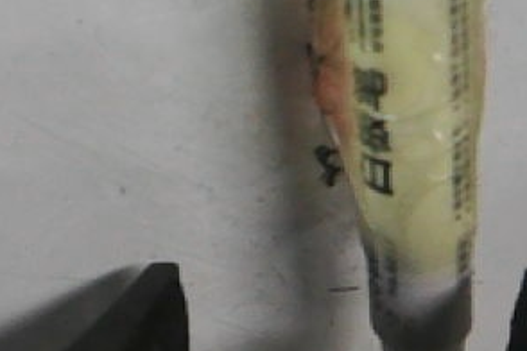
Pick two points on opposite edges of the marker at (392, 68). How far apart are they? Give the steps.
Actual span ≈ 2.3 cm
Edge pixels: (312, 68), (484, 70)
Span in the image = sqrt((484 - 312)^2 + (70 - 68)^2) = 172 px
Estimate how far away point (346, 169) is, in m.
0.119
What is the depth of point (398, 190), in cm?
11.4
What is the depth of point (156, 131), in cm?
10.9
